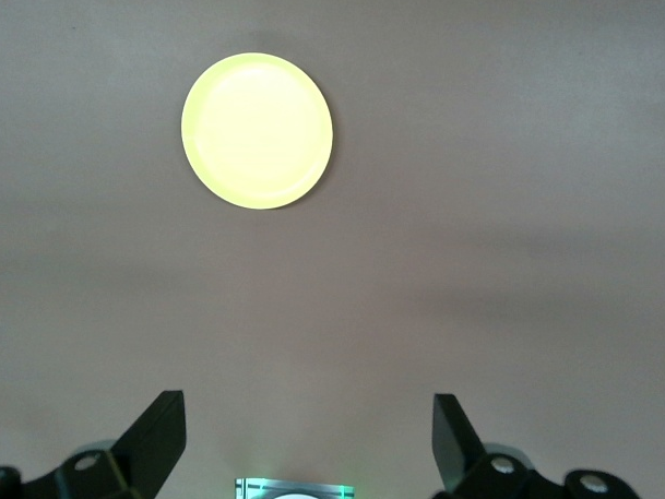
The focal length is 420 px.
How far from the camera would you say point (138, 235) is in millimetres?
577

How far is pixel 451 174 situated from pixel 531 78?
146 mm

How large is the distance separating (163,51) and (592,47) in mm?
513

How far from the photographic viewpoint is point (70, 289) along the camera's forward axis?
0.604m

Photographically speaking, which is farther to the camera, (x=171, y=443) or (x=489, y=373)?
(x=489, y=373)

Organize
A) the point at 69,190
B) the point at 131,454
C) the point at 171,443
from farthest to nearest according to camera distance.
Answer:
the point at 69,190
the point at 171,443
the point at 131,454

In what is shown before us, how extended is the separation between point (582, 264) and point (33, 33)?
75.6 cm

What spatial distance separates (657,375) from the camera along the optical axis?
0.607 m

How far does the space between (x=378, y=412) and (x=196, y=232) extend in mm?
379

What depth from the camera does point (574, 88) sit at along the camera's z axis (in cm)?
50.4

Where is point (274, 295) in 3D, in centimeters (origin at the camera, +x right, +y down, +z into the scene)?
(-8.1, 6.4, 59.5)

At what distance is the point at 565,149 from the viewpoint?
1.719 ft

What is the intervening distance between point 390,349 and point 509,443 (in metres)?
0.252

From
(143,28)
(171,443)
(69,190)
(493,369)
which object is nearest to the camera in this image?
(171,443)

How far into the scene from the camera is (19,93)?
0.531 meters

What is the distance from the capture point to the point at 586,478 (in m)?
0.097

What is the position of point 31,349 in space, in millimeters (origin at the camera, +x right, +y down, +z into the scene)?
(-450, 150, 634)

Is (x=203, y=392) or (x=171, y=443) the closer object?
(x=171, y=443)

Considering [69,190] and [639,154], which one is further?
[69,190]

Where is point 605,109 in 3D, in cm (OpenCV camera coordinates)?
(33.6, -17.2, 50.9)

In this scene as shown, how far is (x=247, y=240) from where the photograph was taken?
574 mm

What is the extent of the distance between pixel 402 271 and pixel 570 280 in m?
0.233

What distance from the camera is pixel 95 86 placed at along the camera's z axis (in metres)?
0.525
